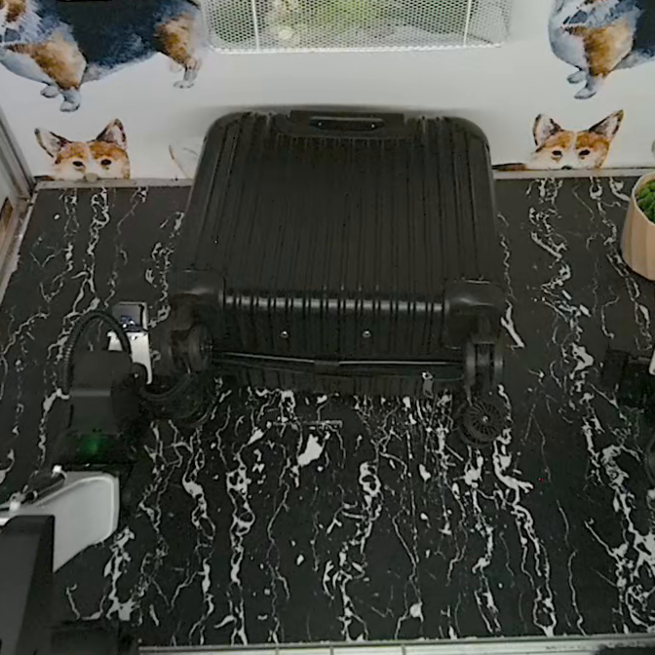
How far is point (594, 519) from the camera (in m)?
0.874
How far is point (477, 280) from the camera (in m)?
0.836
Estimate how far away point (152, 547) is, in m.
0.858
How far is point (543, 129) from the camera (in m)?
1.227
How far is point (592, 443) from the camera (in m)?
0.933
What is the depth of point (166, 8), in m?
1.048
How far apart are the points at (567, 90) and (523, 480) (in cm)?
61.1
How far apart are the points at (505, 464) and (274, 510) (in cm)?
29.4
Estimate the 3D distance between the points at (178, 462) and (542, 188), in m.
0.727
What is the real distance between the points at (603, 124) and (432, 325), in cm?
60.4
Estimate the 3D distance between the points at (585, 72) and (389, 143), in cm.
37.8
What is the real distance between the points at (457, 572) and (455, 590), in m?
0.020
